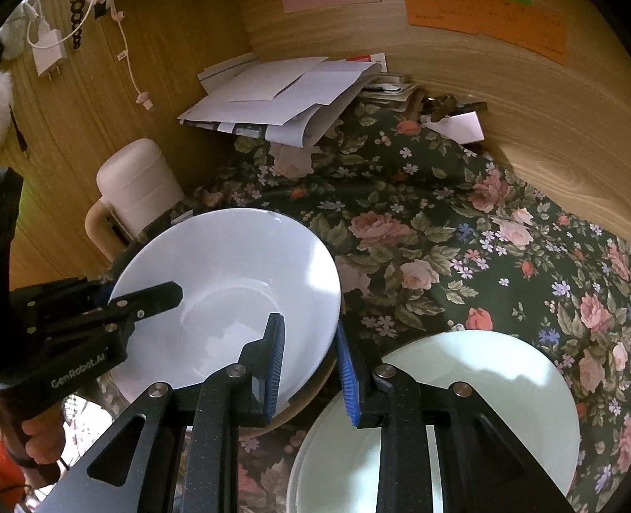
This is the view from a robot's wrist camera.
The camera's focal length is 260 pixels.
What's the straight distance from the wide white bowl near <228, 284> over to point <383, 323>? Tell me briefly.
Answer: My estimate is 12.1 cm.
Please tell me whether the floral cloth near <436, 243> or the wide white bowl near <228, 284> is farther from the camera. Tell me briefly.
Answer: It's the floral cloth.
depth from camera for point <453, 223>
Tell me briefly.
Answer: Roughly 24.2 cm from the viewpoint.
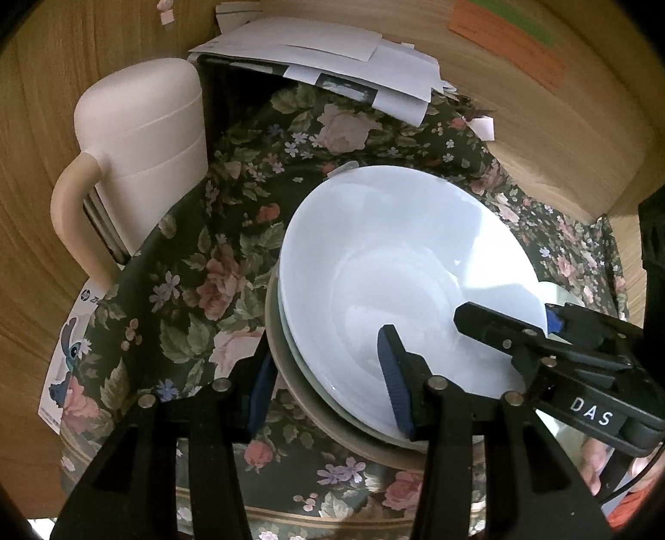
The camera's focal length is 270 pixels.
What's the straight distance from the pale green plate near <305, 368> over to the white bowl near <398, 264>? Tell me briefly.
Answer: My estimate is 10.1 cm.
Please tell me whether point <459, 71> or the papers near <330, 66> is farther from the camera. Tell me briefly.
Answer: It's point <459, 71>.
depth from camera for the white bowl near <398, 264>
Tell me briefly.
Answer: Roughly 16.5 cm from the viewpoint.
